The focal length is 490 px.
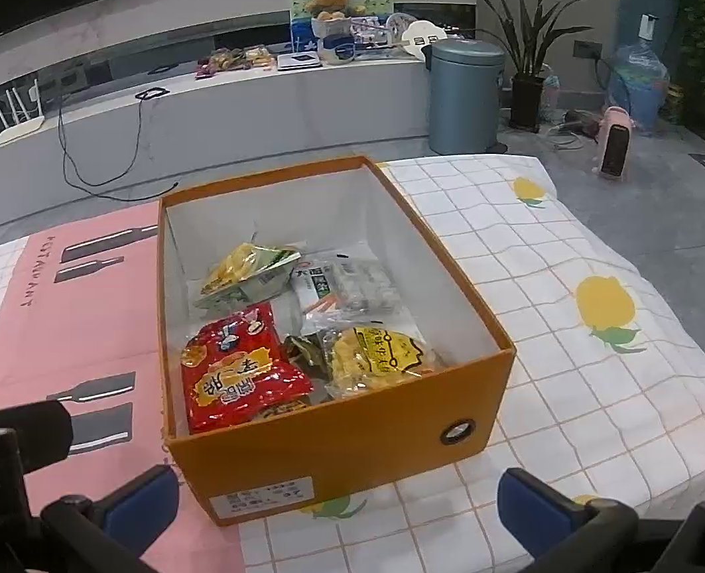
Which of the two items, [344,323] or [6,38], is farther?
[6,38]

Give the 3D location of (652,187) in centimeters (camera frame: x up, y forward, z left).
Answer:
(39.1, 154.3, -107.7)

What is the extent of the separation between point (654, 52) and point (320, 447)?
2.538 m

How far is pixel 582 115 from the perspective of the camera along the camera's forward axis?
1.948m

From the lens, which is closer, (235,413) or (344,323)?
(235,413)

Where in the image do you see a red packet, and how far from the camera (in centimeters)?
[235, 377], 34.0 centimeters

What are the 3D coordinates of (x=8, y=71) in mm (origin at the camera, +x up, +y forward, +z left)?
(863, 1409, 1265)

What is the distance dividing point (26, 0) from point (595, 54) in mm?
2316

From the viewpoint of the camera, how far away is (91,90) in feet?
5.222

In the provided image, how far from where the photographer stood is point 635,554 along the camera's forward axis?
72mm

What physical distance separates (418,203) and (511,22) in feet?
4.809

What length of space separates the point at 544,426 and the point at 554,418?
1.3 centimetres

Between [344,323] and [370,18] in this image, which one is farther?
[370,18]

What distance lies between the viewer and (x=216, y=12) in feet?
5.078

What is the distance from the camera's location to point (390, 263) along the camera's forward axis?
1.630 feet

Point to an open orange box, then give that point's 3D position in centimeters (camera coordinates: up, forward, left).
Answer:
[348,450], at (-10.0, 29.2, 0.2)

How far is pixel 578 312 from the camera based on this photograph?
46.5 centimetres

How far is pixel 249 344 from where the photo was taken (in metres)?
0.365

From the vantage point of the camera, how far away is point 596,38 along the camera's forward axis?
1876mm
